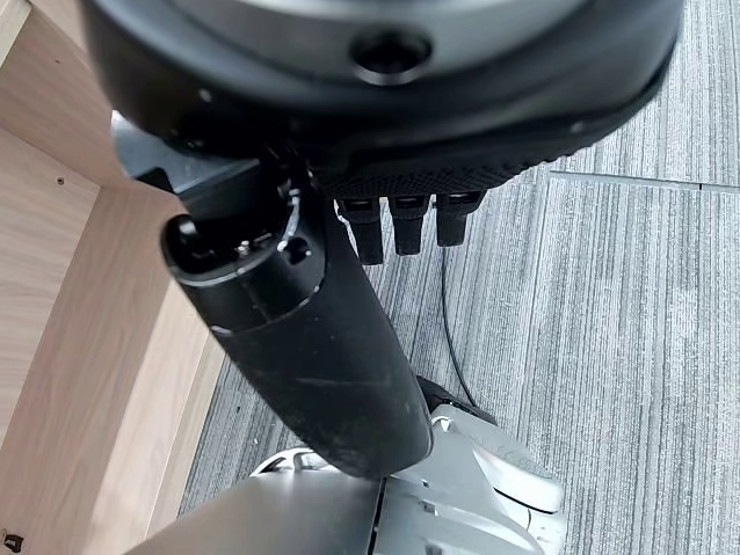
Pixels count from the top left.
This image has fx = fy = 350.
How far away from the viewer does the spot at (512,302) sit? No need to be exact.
0.55 metres, roughly.
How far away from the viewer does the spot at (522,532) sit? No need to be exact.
0.16 metres, roughly.
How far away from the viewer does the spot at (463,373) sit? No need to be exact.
0.54 metres, roughly.
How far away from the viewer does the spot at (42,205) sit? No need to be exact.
0.56 metres, roughly.
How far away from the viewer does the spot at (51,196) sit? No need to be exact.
0.57 metres, roughly.
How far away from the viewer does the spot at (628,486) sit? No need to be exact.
0.46 metres, roughly.
